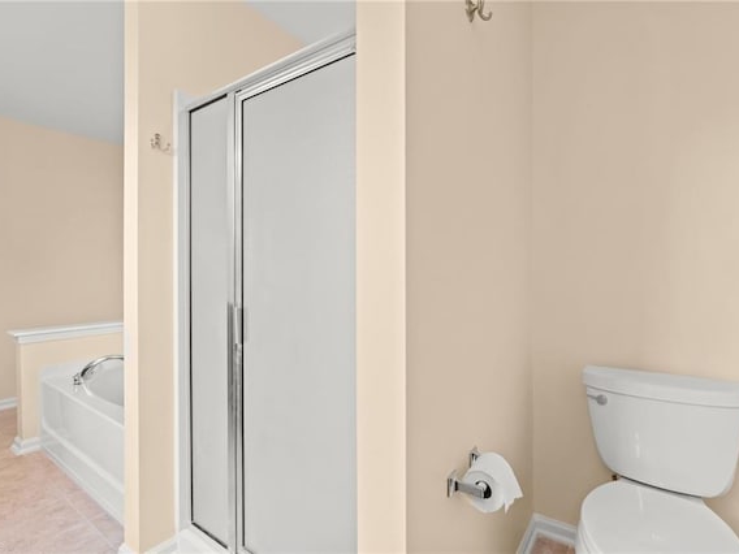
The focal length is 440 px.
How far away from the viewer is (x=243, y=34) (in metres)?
2.12

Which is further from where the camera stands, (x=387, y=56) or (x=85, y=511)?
(x=85, y=511)

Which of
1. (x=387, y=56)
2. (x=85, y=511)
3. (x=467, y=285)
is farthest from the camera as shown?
(x=85, y=511)

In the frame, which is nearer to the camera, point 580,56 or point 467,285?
point 467,285

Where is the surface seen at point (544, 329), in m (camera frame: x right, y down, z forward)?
(0.74, 0.22, 1.86)

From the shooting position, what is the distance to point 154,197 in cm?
168

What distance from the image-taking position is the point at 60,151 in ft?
13.4

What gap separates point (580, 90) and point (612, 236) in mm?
597

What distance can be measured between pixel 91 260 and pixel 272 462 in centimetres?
383

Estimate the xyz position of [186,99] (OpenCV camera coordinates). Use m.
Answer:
(-0.76, -0.73, 1.78)

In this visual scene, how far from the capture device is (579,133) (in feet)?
5.80

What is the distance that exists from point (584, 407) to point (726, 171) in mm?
990

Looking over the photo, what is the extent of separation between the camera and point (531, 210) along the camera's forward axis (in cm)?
187

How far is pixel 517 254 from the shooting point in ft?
5.51

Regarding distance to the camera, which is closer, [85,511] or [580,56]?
[580,56]

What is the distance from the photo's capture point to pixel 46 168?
3989mm

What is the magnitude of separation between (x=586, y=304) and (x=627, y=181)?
49 centimetres

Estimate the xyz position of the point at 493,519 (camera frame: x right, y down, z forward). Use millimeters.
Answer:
(410, 802, 1453)

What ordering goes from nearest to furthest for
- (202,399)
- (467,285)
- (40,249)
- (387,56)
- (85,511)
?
(387,56) < (467,285) < (202,399) < (85,511) < (40,249)

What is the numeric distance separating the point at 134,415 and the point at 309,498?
78 centimetres

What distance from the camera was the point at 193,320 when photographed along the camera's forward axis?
1.75m

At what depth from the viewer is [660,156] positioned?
161 centimetres

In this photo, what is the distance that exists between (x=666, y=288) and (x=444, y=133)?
1.12 m
